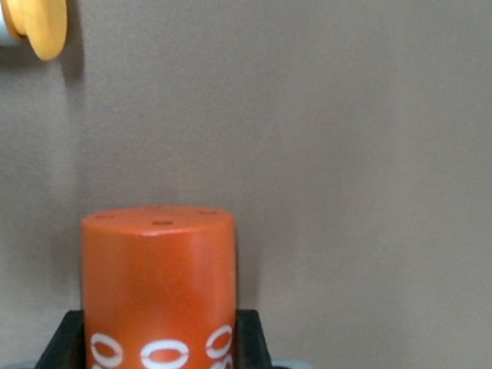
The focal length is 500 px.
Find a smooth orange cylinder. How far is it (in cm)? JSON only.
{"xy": [157, 262], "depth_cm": 12.6}
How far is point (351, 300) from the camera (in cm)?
17.7
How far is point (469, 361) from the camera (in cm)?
18.3
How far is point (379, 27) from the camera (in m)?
0.18
